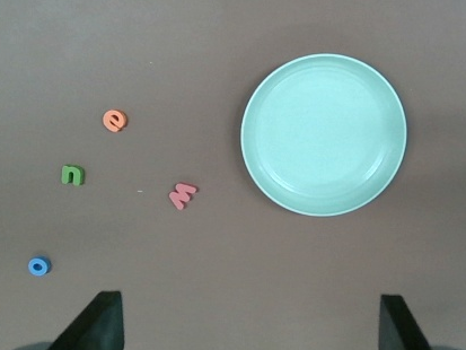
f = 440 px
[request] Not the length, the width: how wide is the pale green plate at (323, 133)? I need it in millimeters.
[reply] 198 mm.
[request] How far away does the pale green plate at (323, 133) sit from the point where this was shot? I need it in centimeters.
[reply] 54.2 cm.
